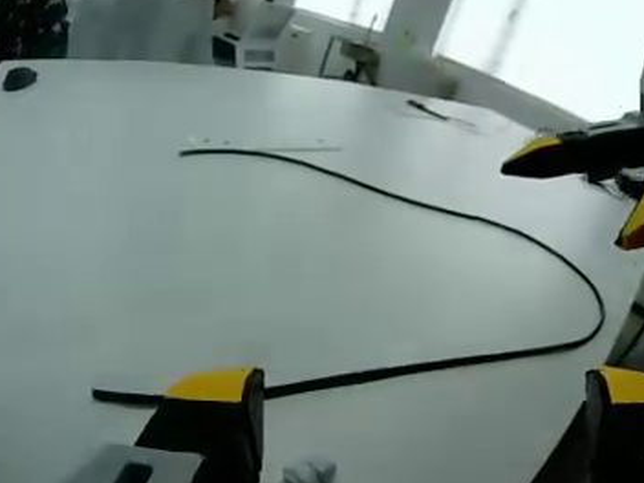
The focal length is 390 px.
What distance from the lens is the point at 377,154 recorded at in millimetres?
763

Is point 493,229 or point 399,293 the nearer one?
point 399,293

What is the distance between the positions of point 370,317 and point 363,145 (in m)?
0.513

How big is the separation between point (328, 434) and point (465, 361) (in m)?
0.152

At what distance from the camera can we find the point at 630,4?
1.488m

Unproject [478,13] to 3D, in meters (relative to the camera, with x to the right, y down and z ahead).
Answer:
(1.134, -1.779, 2.450)

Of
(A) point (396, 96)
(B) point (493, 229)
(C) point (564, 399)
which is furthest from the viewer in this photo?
(A) point (396, 96)

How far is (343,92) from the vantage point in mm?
1228

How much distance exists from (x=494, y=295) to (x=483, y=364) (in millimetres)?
130

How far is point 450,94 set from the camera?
2.766 m

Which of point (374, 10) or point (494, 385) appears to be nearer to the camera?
point (494, 385)

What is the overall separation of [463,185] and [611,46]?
6.747 feet

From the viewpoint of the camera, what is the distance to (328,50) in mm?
3334

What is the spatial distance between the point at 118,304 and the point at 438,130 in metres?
1.058

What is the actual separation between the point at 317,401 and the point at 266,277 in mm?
142

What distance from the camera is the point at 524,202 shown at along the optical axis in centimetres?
75.9

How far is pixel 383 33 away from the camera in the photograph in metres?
3.252

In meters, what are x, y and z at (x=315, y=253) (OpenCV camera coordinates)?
(-0.007, 0.013, 0.428)

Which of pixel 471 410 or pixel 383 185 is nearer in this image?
pixel 471 410

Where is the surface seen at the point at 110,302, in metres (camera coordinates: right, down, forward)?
(-0.181, 0.054, 0.290)

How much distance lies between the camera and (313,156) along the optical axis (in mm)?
669

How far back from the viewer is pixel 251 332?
12.26 inches

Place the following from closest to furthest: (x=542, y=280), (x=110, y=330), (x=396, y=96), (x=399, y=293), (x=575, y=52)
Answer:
1. (x=110, y=330)
2. (x=399, y=293)
3. (x=542, y=280)
4. (x=396, y=96)
5. (x=575, y=52)
